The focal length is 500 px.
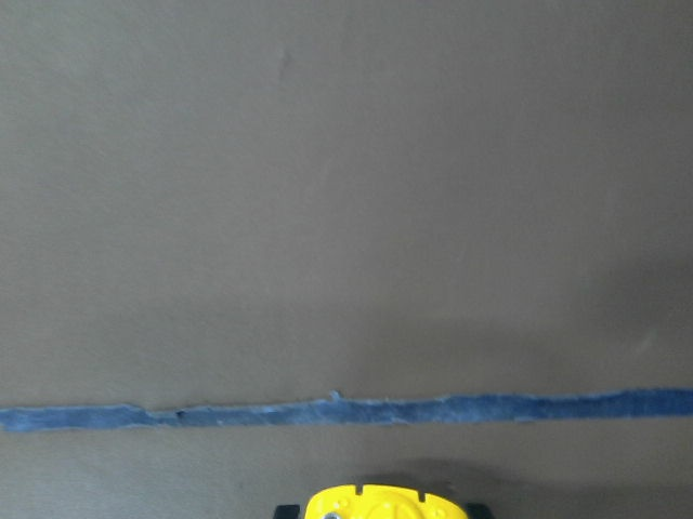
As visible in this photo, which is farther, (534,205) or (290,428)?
(290,428)

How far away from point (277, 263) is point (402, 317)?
42 mm

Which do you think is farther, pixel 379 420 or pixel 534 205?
pixel 379 420

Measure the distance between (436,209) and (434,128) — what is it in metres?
0.023

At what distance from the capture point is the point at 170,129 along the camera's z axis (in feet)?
0.492

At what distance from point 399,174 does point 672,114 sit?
76 mm

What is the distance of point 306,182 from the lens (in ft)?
0.492

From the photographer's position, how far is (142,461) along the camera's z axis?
17.8 cm

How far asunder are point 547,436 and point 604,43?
118 millimetres

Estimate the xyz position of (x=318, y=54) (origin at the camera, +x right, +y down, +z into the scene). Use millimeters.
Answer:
(-8, -58, 141)

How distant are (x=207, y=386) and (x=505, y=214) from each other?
0.111m

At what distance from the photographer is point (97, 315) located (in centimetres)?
16.7

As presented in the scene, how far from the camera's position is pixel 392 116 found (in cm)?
14.3

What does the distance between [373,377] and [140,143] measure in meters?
0.102

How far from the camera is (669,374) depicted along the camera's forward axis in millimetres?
153

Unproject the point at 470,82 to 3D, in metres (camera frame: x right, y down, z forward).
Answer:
(0.034, -0.050, 0.139)

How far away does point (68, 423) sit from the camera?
17.7 centimetres

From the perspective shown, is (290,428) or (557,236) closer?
(557,236)

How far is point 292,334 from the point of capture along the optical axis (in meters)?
0.162

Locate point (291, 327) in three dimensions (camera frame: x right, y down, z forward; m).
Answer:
(-0.018, 0.021, 0.161)

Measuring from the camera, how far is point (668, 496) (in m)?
0.163
